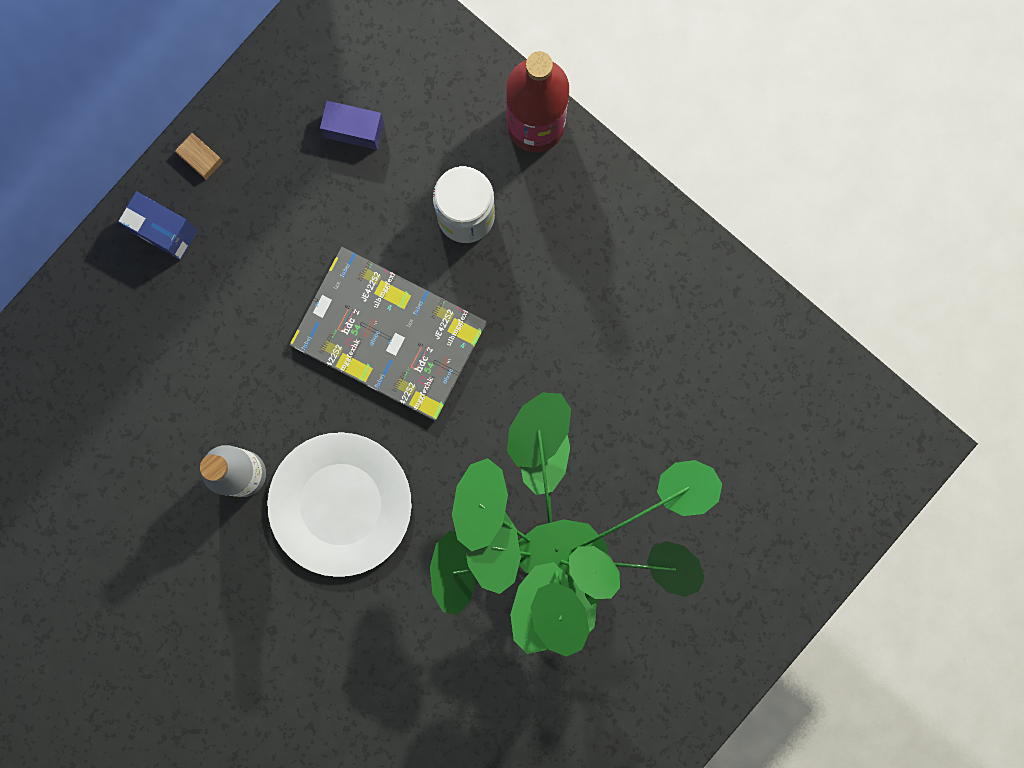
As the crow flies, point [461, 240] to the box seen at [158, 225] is 0.4 metres.
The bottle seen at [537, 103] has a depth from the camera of 2.1 metres.
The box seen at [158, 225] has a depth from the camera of 2.2 metres.
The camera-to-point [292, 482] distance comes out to 2.3 metres.
